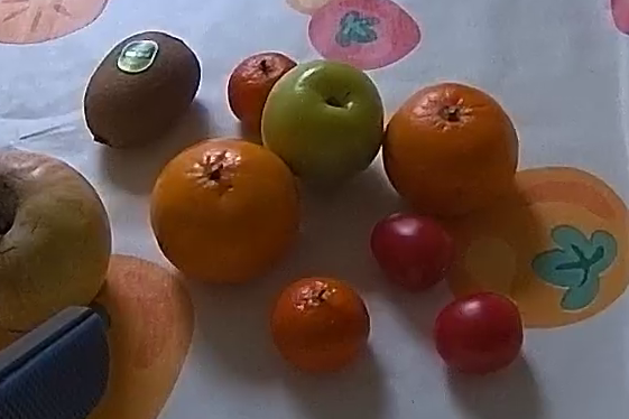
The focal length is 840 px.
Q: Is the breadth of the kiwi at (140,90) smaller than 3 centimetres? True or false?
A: False.
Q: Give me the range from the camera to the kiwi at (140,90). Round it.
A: 15 inches.
